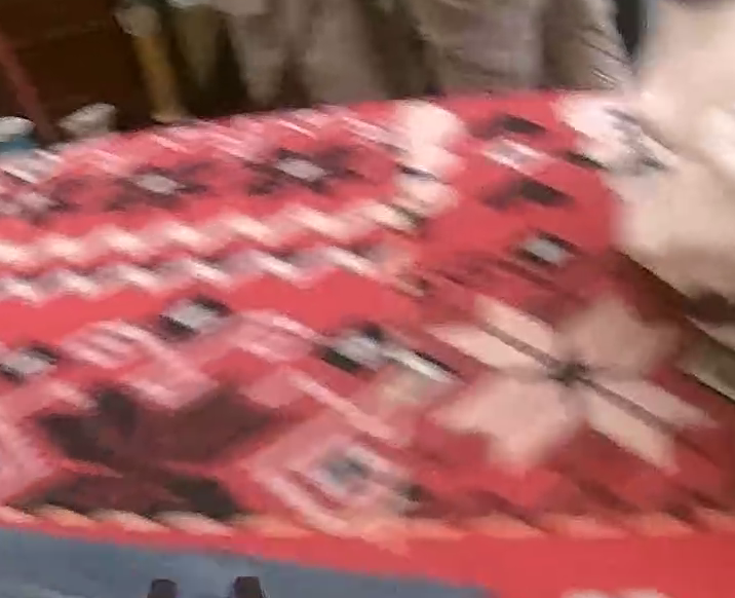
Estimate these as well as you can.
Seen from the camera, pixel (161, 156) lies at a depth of 442mm.
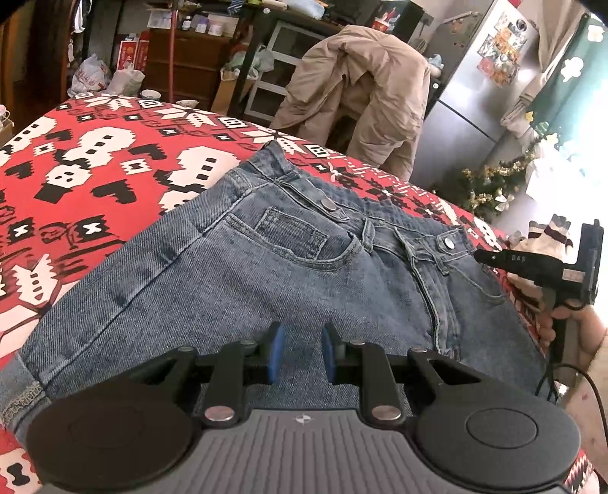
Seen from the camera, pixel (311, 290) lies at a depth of 198mm.
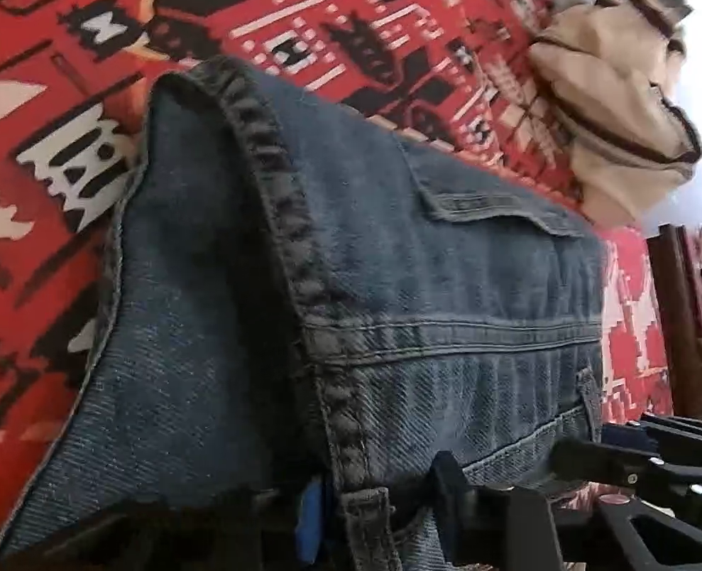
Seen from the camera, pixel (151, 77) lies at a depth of 161mm.
